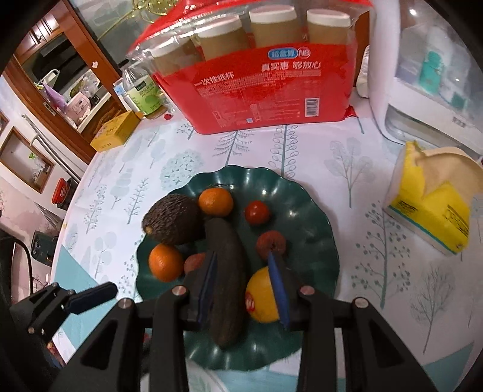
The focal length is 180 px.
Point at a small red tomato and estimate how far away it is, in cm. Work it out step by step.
Pixel: (257, 213)
Endpoints: (244, 217), (268, 209)
Apparent size = √((268 - 244)² + (217 - 209)²) = 25 px
Physical size ≈ 2.7 cm
Distance from the camera = focal length × physical size / apparent size = 180 × 2.7 / 25 = 19.4 cm
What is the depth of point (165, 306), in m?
0.07
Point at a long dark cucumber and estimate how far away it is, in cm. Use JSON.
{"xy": [227, 319], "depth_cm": 14.8}
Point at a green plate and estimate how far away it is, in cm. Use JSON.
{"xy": [297, 216], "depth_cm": 19.3}
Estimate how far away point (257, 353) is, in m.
0.14
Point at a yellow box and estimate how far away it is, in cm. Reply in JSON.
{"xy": [116, 131], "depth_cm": 38.2}
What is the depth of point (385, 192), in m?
0.19
